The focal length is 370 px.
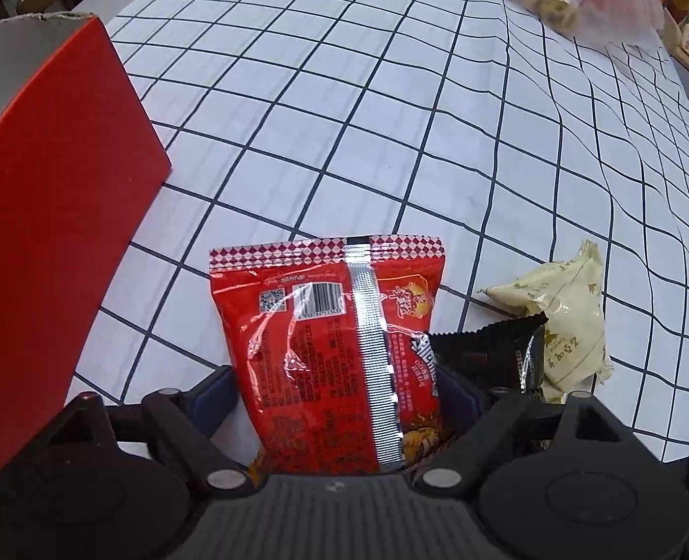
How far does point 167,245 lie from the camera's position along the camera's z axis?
173mm

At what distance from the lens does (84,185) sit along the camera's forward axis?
0.122m

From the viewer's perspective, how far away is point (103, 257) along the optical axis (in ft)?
0.500

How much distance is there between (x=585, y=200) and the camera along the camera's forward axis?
0.207m

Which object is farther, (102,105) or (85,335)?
(85,335)

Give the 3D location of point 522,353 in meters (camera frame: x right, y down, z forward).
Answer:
(0.067, 0.027, 0.125)

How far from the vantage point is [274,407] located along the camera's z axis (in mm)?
119

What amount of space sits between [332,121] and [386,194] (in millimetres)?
58

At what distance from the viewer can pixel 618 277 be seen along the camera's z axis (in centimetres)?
19.2

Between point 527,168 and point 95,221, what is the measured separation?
9.68 inches

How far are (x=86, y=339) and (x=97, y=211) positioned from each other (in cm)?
6.7

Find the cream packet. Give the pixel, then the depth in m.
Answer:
(565, 320), 0.134 m

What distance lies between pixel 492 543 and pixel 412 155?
197 millimetres

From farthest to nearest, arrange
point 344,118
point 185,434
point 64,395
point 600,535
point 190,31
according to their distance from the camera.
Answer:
point 190,31, point 344,118, point 64,395, point 185,434, point 600,535

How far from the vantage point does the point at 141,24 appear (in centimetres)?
23.0

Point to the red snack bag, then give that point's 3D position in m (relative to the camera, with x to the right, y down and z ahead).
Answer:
[334,349], at (-0.003, 0.024, 0.126)

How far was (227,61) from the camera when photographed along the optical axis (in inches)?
8.56

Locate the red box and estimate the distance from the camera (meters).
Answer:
(44,231), 0.107 meters

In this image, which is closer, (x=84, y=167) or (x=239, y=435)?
(x=84, y=167)

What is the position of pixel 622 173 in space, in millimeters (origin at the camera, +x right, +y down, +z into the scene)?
(223, -86, 222)

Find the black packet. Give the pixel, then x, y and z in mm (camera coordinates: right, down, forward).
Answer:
(491, 354), at (55, 27, 127)
